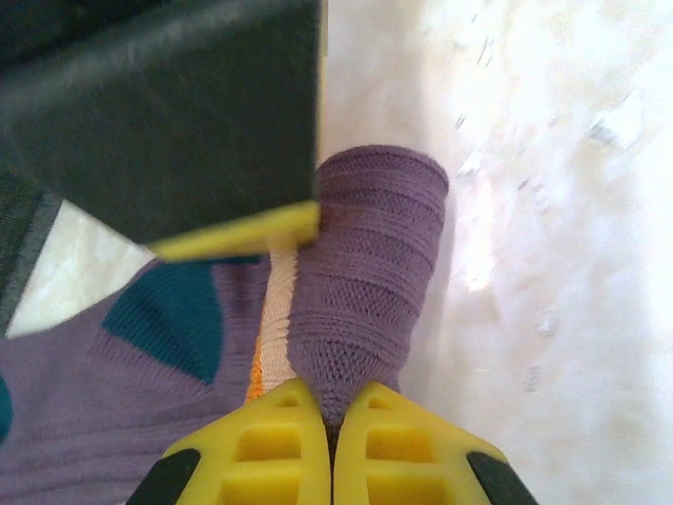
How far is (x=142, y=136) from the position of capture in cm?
6.0

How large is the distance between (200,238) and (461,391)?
0.09 m

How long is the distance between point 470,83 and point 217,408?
0.472ft

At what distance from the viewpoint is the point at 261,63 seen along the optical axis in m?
0.05

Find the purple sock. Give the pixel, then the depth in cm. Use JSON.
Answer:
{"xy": [368, 263], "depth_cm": 9.7}

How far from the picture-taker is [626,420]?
4.35 inches

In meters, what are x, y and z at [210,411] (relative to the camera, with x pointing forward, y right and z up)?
(0.148, -0.043, -0.056)

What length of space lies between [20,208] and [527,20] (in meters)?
0.24

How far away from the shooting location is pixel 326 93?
160 mm

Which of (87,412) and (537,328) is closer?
(537,328)

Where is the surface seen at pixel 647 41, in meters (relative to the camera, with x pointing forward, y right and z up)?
(0.123, 0.095, 0.064)

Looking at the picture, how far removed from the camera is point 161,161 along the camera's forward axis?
0.06 meters

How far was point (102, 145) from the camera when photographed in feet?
0.20

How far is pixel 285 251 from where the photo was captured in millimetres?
105

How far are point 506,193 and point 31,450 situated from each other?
0.705ft

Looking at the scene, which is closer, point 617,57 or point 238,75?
point 238,75

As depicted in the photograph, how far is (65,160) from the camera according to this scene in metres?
0.06

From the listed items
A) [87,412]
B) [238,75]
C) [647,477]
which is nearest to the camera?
[238,75]
